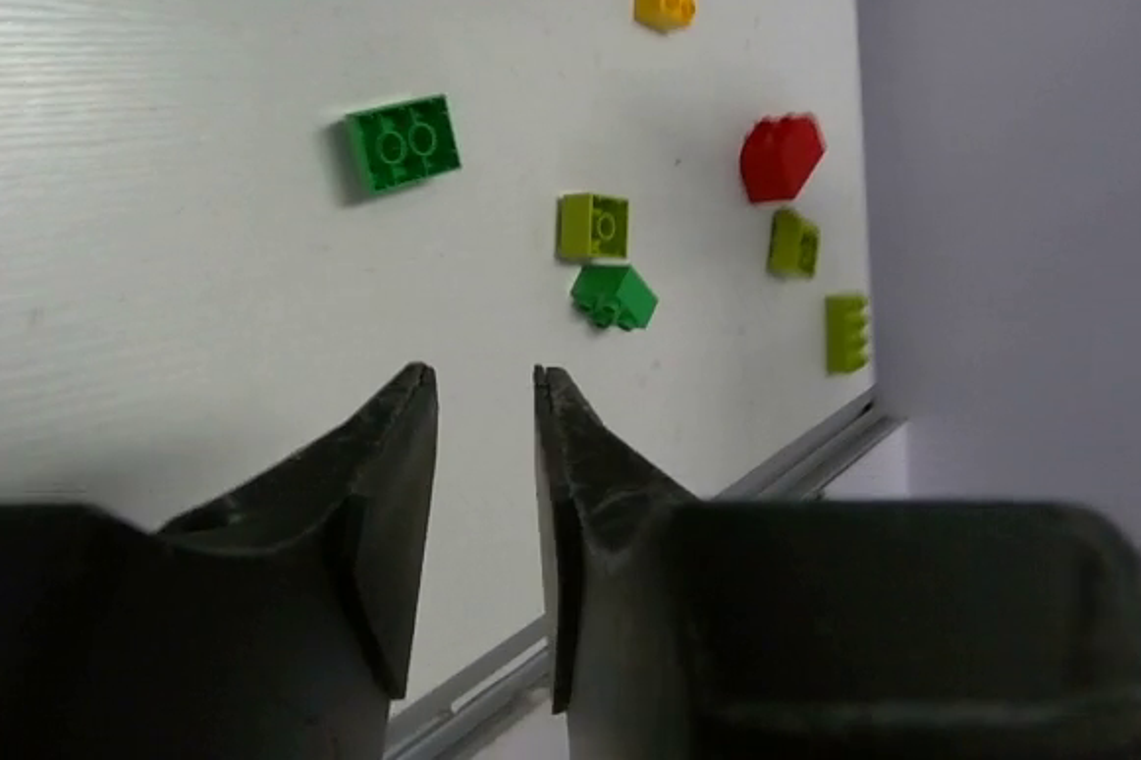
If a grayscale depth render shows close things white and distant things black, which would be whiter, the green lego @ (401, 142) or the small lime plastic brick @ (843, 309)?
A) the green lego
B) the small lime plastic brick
A

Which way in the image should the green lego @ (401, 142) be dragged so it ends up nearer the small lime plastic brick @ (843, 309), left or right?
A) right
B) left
A

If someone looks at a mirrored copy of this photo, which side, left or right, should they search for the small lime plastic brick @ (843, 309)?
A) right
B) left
B

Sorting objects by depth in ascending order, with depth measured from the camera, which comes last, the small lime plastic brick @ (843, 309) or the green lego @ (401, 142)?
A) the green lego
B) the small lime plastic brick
B

